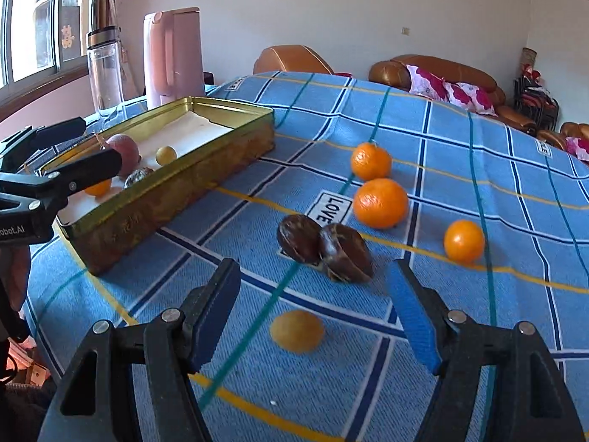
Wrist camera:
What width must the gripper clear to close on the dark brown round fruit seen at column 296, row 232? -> 1.1 inches.
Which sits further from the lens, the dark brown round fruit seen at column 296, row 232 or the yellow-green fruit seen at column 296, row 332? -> The dark brown round fruit.
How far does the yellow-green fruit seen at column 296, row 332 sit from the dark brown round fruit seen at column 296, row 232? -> 2.7 inches.
